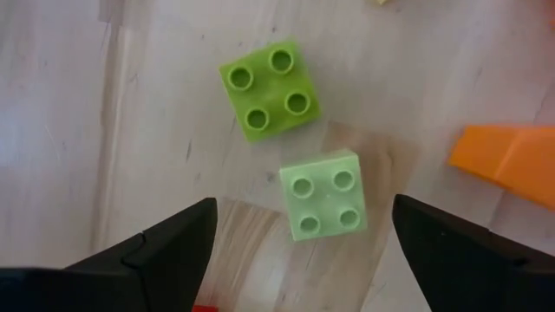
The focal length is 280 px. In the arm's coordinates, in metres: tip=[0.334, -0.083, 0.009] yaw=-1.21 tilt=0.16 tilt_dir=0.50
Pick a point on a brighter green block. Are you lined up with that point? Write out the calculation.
Brighter green block: at (269, 92)
Spot straight below the gripper: (305, 203)
Offset right in the image ≈ -0.013 m
Offset up in the image ≈ 0.044 m
Image right, in the arm's axes = (cos(yaw), sin(yaw)) = (cos(-1.21), sin(-1.21)) = (0.353, -0.936)
Image up, in the arm's axes = (-sin(yaw), cos(yaw)) = (0.936, 0.353)
Move = offset right * image right + offset up * image up = -0.013 * (0.353, -0.936) + 0.044 * (0.936, 0.353) = (0.037, 0.028) m
Goal = tip + move = (0.334, -0.083) + (0.037, 0.028) = (0.371, -0.055) m
Distance to move = sqrt(0.037^2 + 0.028^2) = 0.046 m
Lined up (within 0.02 m)? 0.046 >= 0.02, so no
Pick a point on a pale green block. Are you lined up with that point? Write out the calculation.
Pale green block: at (322, 195)
Spot straight below the gripper: (305, 203)
Offset right in the image ≈ 0.006 m
Offset up in the image ≈ 0.003 m
Image right, in the arm's axes = (cos(yaw), sin(yaw)) = (cos(-1.21), sin(-1.21)) = (0.353, -0.936)
Image up, in the arm's axes = (-sin(yaw), cos(yaw)) = (0.936, 0.353)
Move = offset right * image right + offset up * image up = 0.006 * (0.353, -0.936) + 0.003 * (0.936, 0.353) = (0.005, -0.005) m
Goal = tip + move = (0.334, -0.083) + (0.005, -0.005) = (0.339, -0.088) m
Distance to move = sqrt(0.005^2 + (-0.005)^2) = 0.007 m
Lined up (within 0.02 m)? 0.007 < 0.02, so yes
